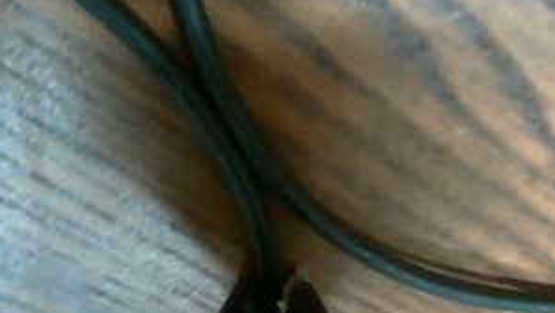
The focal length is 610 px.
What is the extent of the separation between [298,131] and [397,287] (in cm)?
3.4

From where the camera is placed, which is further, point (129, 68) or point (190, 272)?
point (190, 272)

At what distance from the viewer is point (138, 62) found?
2.95 inches

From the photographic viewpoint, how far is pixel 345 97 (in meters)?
0.080

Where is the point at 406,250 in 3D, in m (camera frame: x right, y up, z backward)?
(0.020, -0.014, -0.096)

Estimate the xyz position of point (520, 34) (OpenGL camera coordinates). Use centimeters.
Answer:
(3.1, 1.6, -7.7)

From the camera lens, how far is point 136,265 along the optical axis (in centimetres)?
9.4

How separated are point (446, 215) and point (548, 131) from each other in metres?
0.019

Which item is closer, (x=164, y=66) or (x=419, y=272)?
(x=164, y=66)

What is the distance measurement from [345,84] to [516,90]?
0.078 feet

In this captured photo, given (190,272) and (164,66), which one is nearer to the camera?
(164,66)

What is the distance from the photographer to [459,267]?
99 millimetres

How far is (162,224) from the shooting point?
0.295 ft

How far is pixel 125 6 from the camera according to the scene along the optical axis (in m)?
0.070

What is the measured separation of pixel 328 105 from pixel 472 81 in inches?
0.76

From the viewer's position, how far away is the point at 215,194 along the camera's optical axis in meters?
0.087

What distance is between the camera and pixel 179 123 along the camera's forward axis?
0.264 ft

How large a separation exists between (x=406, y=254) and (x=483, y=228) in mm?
12

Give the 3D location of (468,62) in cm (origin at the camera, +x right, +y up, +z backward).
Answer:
(2.5, 1.2, -7.8)

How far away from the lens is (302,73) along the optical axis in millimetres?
78

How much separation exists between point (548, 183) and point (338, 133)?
3.4 cm
